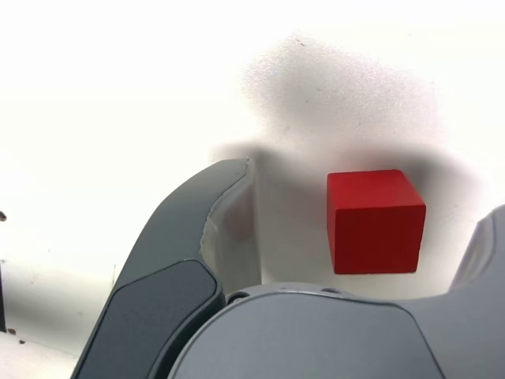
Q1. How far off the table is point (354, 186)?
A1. It's 1.9 centimeters up.

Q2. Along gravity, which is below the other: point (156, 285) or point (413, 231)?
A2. Point (413, 231) is lower.

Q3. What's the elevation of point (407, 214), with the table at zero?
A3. Its height is 3.9 centimeters.

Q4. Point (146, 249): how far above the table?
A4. It's 10.3 centimeters up.

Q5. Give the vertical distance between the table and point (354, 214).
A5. Its height is 3.9 centimeters.

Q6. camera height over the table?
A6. It's 16.4 centimeters up.

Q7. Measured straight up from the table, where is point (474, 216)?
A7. Its height is 0.0 centimeters.

